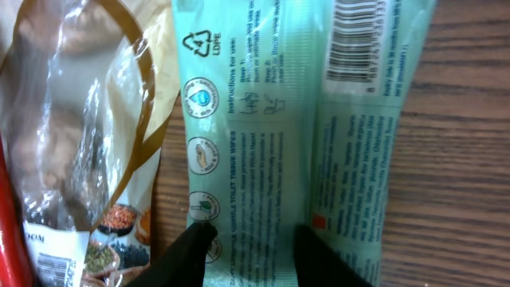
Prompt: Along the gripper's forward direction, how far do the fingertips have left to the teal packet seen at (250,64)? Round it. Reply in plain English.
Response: Along where the gripper points, the separation between its tips and the teal packet seen at (250,64) is 1 centimetre.

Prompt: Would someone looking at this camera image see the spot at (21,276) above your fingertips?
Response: No.

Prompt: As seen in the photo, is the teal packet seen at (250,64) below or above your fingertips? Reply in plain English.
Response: In the photo, the teal packet seen at (250,64) is above the fingertips.

